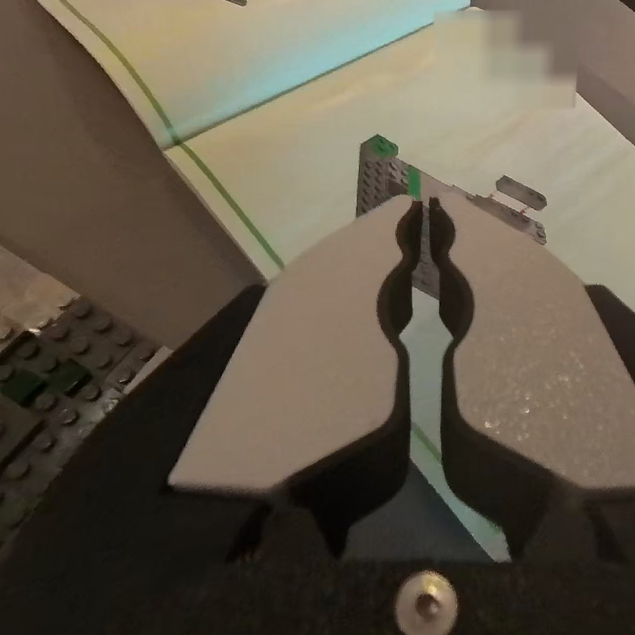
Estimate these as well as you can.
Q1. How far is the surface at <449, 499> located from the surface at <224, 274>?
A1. 11 cm

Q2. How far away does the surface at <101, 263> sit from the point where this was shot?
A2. 20 cm

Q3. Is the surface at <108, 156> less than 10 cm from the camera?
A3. No

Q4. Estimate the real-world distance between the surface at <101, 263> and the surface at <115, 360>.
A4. 4 cm

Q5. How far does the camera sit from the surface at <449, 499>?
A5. 17 cm

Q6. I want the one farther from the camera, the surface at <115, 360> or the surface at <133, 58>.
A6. The surface at <133, 58>

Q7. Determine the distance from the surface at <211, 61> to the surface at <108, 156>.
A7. 5 cm

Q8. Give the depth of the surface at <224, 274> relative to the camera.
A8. 20 cm

